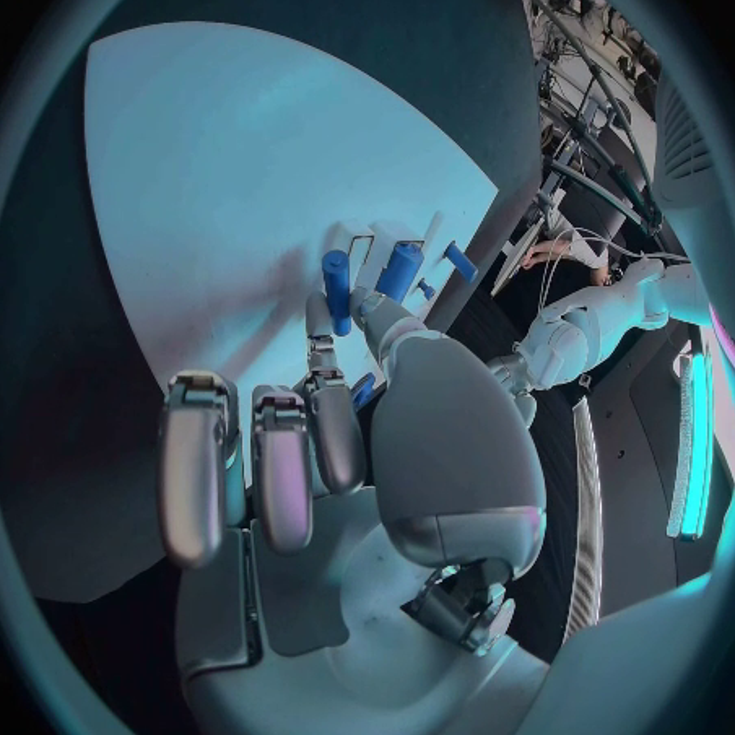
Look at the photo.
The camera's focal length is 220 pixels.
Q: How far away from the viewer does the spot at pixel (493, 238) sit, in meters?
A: 0.405 m.
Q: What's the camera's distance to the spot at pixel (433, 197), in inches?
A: 6.2 in.
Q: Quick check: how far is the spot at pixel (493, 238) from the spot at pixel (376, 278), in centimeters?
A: 41.3 cm.
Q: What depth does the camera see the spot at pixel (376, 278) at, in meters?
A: 0.150 m.
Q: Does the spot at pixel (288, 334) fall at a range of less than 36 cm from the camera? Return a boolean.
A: True
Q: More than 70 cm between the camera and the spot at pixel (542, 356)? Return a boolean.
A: False
